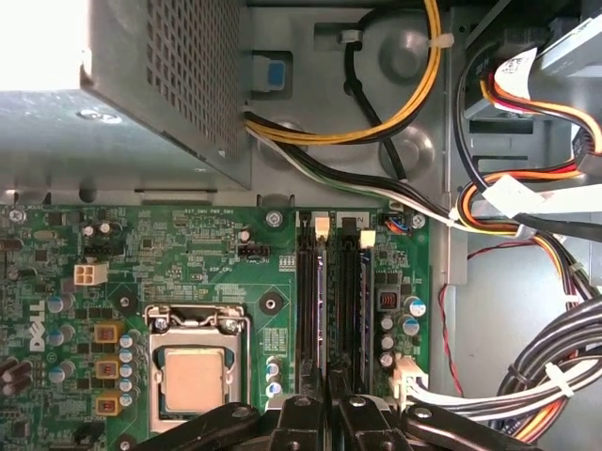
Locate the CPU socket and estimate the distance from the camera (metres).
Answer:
[193,377], 0.185 metres

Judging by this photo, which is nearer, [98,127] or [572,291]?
[98,127]

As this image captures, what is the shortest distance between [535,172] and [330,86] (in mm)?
109

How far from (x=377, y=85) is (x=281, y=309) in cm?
12.8

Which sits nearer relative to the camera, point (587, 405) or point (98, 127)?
point (98, 127)

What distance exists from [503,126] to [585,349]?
0.11 meters

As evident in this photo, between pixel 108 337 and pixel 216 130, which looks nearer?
pixel 216 130

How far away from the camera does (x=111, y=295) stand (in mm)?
190

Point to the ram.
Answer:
[324,301]

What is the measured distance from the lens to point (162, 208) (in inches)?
7.51

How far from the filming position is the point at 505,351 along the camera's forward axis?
20.5cm

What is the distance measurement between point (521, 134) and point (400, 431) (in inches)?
6.71

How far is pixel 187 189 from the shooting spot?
0.639ft

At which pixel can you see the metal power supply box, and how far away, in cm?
(123, 104), 5.8 cm

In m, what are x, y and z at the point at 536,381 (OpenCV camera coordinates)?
(0.090, 0.058, 0.140)

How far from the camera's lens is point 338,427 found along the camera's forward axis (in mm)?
108

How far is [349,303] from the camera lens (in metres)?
0.18

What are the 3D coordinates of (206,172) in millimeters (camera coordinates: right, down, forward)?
(-32, -20, 128)

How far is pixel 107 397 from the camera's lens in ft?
0.60

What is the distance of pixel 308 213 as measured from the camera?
0.18 m
